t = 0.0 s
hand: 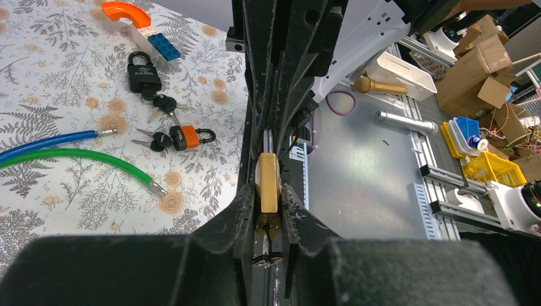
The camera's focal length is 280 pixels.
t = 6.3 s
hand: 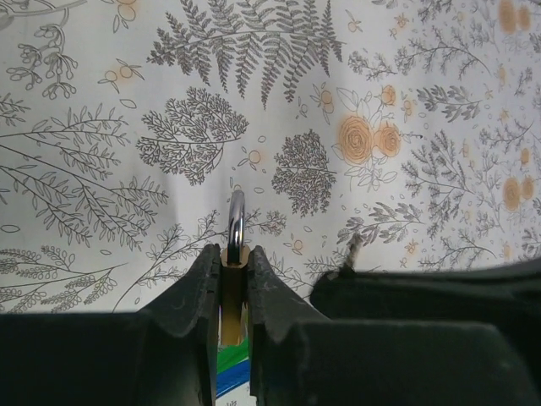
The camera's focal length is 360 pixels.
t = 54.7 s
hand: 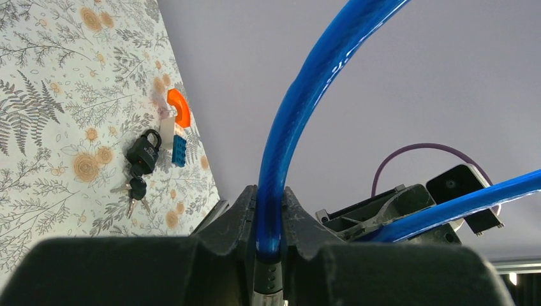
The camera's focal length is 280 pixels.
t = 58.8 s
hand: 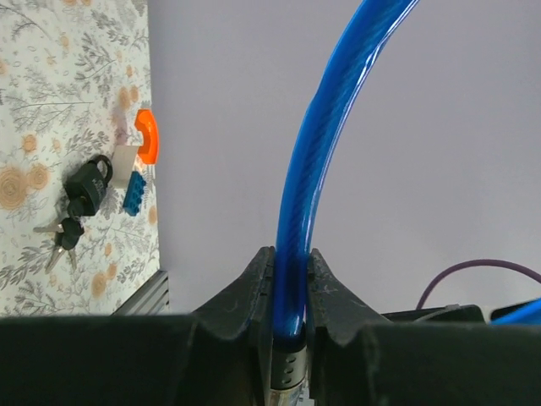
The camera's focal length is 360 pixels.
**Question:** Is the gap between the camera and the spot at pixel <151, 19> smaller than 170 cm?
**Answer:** yes

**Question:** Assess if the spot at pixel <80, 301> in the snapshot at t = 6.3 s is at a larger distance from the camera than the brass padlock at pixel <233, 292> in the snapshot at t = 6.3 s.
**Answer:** yes

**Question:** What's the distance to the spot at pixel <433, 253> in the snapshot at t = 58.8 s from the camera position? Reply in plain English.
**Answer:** The spot at pixel <433, 253> in the snapshot at t = 58.8 s has a depth from the camera of 76.1 cm.

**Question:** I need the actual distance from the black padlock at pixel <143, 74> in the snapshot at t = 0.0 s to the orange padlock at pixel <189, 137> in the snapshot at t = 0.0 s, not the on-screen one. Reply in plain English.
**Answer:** The straight-line distance between the black padlock at pixel <143, 74> in the snapshot at t = 0.0 s and the orange padlock at pixel <189, 137> in the snapshot at t = 0.0 s is 15.5 cm.

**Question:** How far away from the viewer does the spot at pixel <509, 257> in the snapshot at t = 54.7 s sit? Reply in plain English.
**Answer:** The spot at pixel <509, 257> in the snapshot at t = 54.7 s is at a depth of 72.4 cm.

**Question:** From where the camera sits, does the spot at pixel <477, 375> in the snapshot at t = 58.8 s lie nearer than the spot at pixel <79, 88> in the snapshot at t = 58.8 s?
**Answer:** yes

